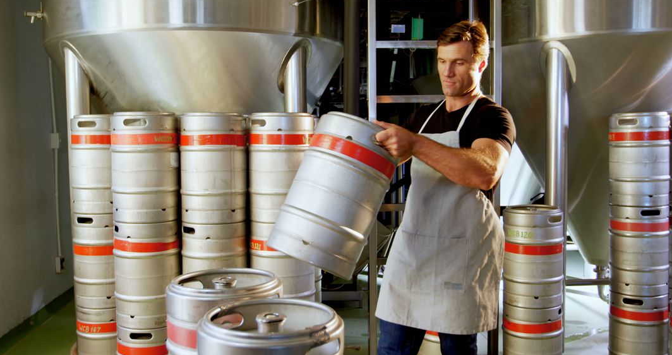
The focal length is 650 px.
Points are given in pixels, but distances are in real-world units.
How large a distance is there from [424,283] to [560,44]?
2.13 meters

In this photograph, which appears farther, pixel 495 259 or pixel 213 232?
pixel 213 232

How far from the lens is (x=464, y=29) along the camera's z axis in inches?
82.9

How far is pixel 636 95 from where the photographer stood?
12.6 feet

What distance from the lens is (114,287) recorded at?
3273mm

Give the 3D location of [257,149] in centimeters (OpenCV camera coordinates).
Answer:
(-36, -13, 295)

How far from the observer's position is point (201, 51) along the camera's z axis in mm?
3406

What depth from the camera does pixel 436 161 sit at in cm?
190

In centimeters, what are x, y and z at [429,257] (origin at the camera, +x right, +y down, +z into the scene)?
(31, 26, 215)

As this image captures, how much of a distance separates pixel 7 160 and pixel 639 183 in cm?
369

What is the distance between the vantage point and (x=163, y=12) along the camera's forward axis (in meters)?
3.32

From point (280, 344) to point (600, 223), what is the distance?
3574 mm

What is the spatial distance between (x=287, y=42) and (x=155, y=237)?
1281 millimetres

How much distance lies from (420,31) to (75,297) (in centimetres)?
236

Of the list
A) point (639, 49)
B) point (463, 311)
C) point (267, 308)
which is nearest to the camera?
point (267, 308)

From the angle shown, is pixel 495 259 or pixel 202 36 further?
pixel 202 36

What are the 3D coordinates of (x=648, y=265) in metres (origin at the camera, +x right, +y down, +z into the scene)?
(1.74, 0.49, 3.63)

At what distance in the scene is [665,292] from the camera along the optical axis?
3.66 m

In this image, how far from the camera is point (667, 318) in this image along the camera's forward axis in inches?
144

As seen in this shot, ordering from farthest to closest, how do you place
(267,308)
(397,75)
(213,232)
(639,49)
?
(397,75)
(639,49)
(213,232)
(267,308)

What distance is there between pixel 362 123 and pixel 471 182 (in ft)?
1.34

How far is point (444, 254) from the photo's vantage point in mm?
2135

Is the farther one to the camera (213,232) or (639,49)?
(639,49)
